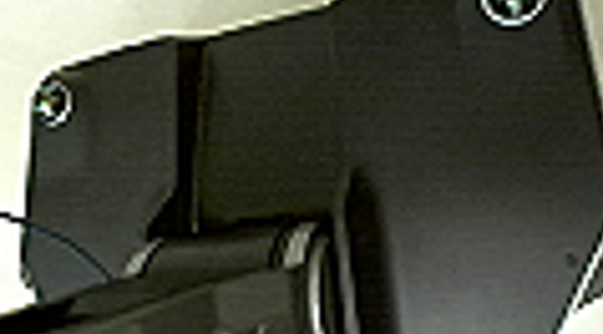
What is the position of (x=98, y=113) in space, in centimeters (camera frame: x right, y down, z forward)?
(-24.5, -6.5, 58.1)

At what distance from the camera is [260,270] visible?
309 mm

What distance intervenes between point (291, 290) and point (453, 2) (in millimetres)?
295

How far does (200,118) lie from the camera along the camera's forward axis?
1.821 ft

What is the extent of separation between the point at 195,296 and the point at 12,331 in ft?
0.263

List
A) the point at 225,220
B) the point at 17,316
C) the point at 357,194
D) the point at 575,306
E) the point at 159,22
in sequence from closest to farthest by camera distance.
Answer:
1. the point at 17,316
2. the point at 575,306
3. the point at 357,194
4. the point at 225,220
5. the point at 159,22

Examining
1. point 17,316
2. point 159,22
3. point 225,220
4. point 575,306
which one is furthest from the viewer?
point 159,22

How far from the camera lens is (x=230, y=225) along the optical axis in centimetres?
50.9

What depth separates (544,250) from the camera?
0.360 meters

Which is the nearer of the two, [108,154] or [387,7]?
[387,7]

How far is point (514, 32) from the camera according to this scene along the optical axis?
0.388m

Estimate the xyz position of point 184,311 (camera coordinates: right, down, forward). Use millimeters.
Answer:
(-55, 69, 226)

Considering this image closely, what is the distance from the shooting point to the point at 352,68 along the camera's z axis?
0.440m

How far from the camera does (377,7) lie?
438mm

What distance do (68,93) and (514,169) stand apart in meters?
0.521

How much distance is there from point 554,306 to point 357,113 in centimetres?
23.4

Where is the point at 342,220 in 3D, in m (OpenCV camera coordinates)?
(0.035, 0.045, 0.385)

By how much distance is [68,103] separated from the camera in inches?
23.24

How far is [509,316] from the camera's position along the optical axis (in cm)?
36.1

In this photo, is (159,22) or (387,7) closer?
(387,7)

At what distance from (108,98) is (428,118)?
1.278 ft

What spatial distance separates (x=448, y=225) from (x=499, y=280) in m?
0.060

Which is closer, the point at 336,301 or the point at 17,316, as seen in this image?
the point at 17,316
